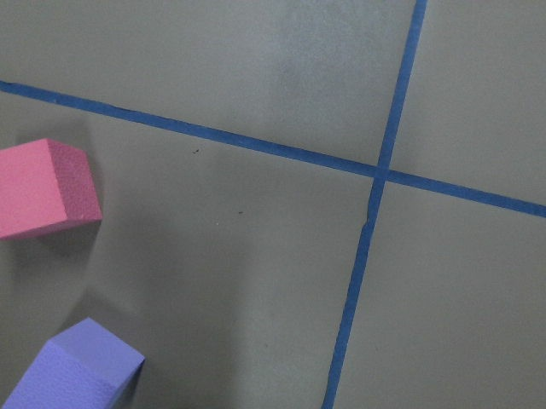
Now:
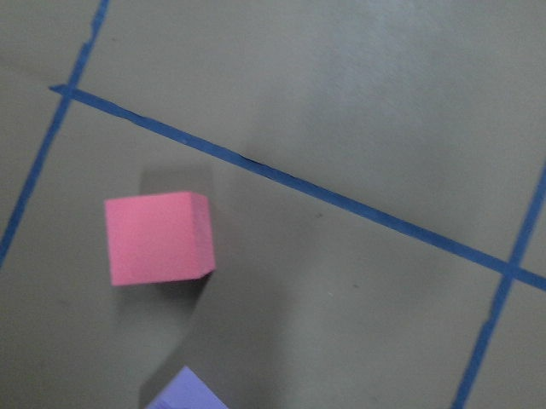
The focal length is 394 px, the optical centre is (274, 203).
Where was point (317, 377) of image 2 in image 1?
[218, 305]
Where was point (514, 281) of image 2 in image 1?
[386, 183]
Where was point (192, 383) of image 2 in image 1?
[93, 330]
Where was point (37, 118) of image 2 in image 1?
out of view
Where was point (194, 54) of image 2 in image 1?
[52, 14]
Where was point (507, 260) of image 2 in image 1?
[376, 164]
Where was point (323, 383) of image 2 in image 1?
[224, 309]
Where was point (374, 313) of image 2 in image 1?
[261, 235]
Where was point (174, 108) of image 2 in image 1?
[40, 70]
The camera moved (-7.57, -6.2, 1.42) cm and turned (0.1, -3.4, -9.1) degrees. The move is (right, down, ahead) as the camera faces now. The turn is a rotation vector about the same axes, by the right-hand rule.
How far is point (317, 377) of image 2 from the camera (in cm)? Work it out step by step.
In image 1: (218, 305)
Lens distortion: small
Corrected for the turn = (218, 305) rotated by (-0.1, 3.4, 9.1) degrees = (226, 297)
Disparity in x = 226 - 317 = -91 px
Pixels from centre = 226 - 274 = -48 px
Depth = (focal length * move right - pixels from centre * move ahead) / disparity = (394 * (-7.57) - (-48) * 1.42) / (-91) = (-2982.58 - (-68.16)) / (-91) = -2914.42 / (-91) = 32.0 cm
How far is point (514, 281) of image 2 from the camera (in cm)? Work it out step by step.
In image 1: (386, 183)
Lens distortion: small
Corrected for the turn = (386, 183) rotated by (-0.1, 3.4, 9.1) degrees = (413, 203)
Disparity in x = 413 - 514 = -101 px
Pixels from centre = 413 - 274 = 139 px
Depth = (focal length * move right - pixels from centre * move ahead) / disparity = (394 * (-7.57) - 139 * 1.42) / (-101) = (-2982.58 - 197.38) / (-101) = -3179.96 / (-101) = 31.5 cm
